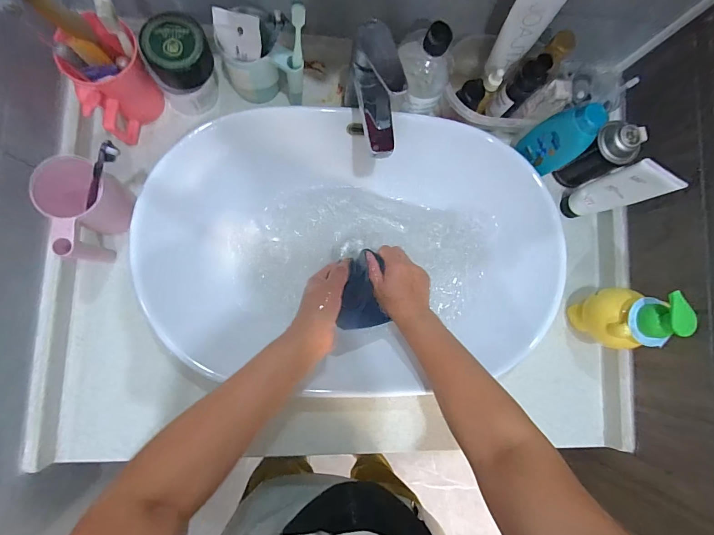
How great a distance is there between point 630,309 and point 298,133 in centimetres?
51.4

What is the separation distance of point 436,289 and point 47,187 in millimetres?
538

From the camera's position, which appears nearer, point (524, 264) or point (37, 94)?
point (37, 94)

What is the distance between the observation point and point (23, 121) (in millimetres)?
409

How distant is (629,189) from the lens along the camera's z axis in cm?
47.9

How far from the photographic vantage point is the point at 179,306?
0.481 metres

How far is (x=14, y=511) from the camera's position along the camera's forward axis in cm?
41.8

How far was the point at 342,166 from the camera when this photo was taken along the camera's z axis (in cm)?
58.0

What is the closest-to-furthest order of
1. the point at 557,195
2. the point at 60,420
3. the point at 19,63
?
the point at 19,63
the point at 60,420
the point at 557,195

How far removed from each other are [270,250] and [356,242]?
139mm

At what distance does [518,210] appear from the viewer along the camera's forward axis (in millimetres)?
550

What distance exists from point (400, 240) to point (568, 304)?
0.289m

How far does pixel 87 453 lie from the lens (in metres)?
0.466

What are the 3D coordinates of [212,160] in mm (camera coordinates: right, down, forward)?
(-201, -149, 501)

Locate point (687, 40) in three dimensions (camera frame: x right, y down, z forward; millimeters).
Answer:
(435, -300, 475)

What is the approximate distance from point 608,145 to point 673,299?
0.725 ft

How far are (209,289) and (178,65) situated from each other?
0.285m

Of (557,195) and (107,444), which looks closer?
(107,444)

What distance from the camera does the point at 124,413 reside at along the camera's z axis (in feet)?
1.570

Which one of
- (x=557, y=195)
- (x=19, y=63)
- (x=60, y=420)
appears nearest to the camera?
(x=19, y=63)

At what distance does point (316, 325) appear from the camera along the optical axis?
15.71 inches

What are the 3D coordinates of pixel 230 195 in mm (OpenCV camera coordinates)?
(-187, -106, 532)

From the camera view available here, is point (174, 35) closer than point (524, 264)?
Yes
